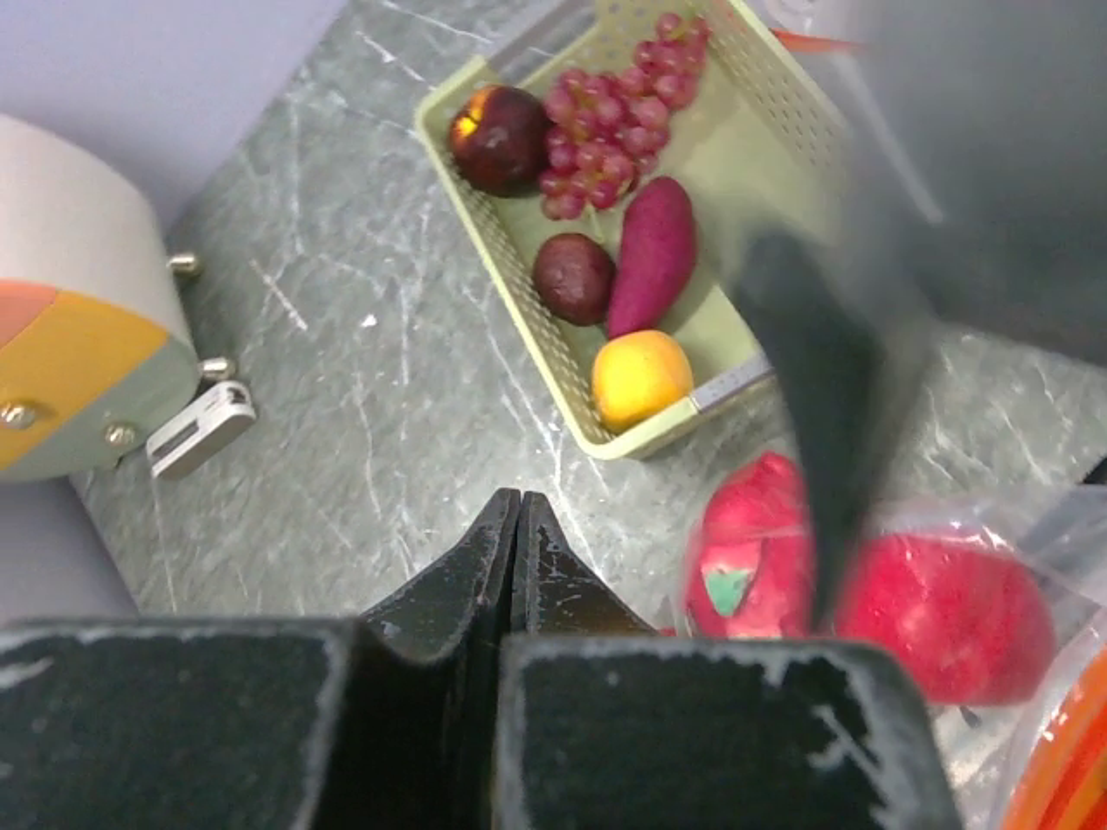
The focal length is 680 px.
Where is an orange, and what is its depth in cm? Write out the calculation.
Position in the image: (640, 372)
Opposite edges: (594, 397), (683, 353)
Apparent size = sqrt((683 - 594)^2 + (397 - 353)^2) = 99 px
True size: about 5.8 cm
Depth = focal length * true size / apparent size = 680 * 5.8 / 99 = 39.8 cm
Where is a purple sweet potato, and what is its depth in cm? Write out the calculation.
Position in the image: (659, 242)
Opposite edges: (619, 254), (694, 267)
Apparent size = sqrt((694 - 619)^2 + (267 - 254)^2) = 76 px
True size: about 4.8 cm
Depth = focal length * true size / apparent size = 680 * 4.8 / 76 = 42.9 cm
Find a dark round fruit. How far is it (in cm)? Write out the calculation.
Position in the image: (575, 268)
Opposite edges: (563, 318), (582, 234)
Apparent size = sqrt((582 - 563)^2 + (318 - 234)^2) = 86 px
True size: about 5.6 cm
Depth = focal length * true size / apparent size = 680 * 5.6 / 86 = 44.3 cm
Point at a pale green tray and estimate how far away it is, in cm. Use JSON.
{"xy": [751, 151], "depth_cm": 45.7}
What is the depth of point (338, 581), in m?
0.514
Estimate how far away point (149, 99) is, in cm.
58.4
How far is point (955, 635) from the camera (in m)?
0.244
